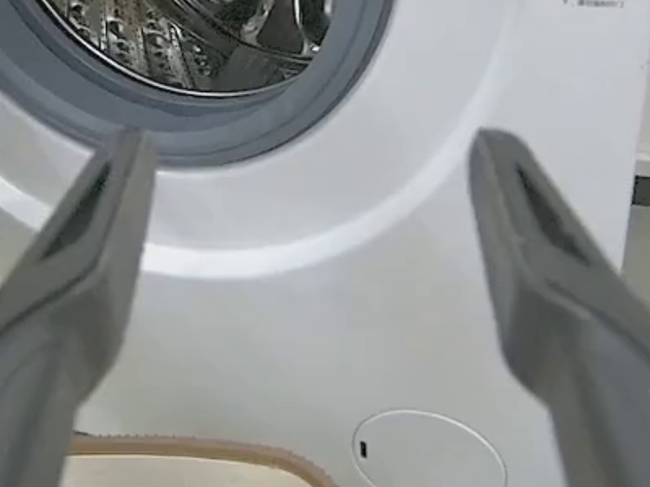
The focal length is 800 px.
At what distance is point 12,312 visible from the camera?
81mm

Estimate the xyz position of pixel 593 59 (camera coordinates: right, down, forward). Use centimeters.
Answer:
(13.7, -9.4, 40.1)

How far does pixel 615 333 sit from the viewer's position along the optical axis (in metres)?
0.082

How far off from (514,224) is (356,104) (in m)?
0.393

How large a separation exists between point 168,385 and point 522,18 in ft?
1.342

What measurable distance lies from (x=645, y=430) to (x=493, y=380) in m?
0.491

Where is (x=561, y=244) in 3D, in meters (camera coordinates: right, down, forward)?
(0.027, 0.000, 0.095)

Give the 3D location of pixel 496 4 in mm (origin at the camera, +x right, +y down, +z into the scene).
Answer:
(92, -128, 415)

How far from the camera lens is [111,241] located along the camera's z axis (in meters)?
0.089

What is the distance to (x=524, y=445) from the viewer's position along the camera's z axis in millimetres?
581

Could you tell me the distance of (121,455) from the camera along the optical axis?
572mm

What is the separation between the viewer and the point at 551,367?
0.088 m

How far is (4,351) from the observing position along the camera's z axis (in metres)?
0.076

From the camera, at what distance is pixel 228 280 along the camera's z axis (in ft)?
1.865

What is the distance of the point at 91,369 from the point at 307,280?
0.461m

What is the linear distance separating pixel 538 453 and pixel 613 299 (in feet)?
1.722

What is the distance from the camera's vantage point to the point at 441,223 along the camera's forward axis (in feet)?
1.606
